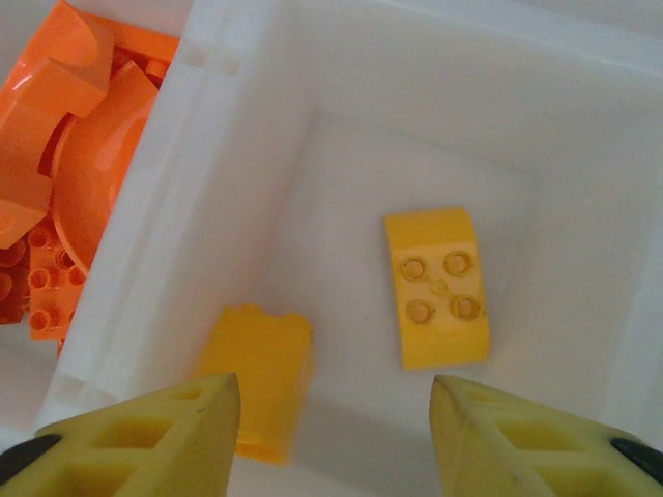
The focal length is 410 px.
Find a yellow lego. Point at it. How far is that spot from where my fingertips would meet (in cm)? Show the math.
Where the fingertips would meet: at (335, 393), depth ≈ 9.4 cm
Yellow lego: at (436, 268), depth ≈ 14.7 cm
Ahead = object depth - fingertip depth = 14.7 - 9.4 = 5.3 cm
Right of the fingertips ≈ 3.7 cm
Down from the fingertips ≈ -2.6 cm
Total distance = sqrt(ahead^2 + right^2 + down^2) = sqrt(5.3^2 + 3.7^2 + (-2.6)^2) = 7.0 cm
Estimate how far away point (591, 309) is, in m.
0.10
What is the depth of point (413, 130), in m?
0.16
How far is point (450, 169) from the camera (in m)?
0.17
